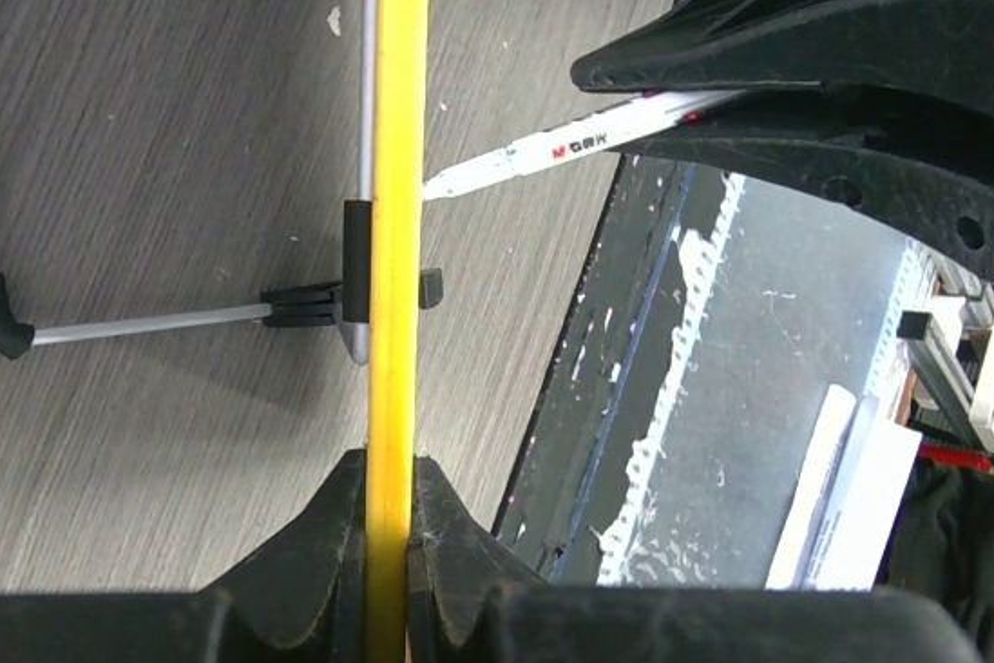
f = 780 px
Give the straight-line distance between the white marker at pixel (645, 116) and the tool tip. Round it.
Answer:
13 cm
